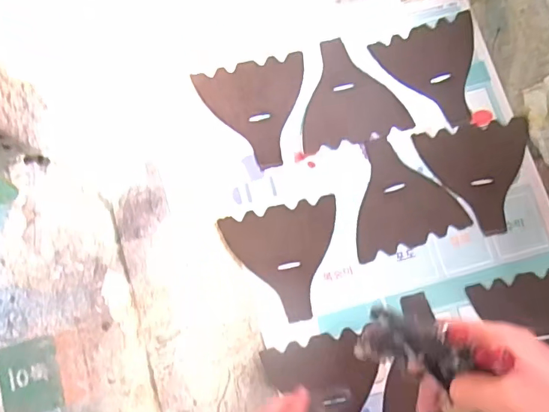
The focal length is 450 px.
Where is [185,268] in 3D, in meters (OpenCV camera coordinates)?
(-0.108, 0.076, 0.549)

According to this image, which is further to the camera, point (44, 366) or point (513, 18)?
point (513, 18)

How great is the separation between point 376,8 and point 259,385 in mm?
496

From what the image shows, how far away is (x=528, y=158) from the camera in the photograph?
1.832 feet

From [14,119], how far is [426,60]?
0.50 m

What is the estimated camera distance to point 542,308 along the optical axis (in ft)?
1.75

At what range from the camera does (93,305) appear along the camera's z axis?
0.55 metres

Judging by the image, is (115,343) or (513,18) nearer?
(115,343)

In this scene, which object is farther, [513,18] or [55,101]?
[513,18]

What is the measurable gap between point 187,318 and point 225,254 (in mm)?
87

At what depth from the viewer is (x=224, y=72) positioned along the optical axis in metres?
0.57

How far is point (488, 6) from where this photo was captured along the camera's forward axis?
598 mm

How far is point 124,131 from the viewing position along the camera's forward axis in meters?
0.56

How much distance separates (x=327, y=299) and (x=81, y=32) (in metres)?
0.41

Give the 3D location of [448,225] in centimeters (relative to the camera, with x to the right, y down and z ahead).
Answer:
(21.2, 2.4, 55.3)

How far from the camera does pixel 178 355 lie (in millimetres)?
535

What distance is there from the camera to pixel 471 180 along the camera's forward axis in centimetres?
55.8

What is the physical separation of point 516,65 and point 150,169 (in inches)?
19.01

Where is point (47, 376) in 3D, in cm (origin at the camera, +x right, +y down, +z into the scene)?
(-26.8, 20.0, 53.5)

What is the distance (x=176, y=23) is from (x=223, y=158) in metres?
0.17

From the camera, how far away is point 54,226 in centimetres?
56.3
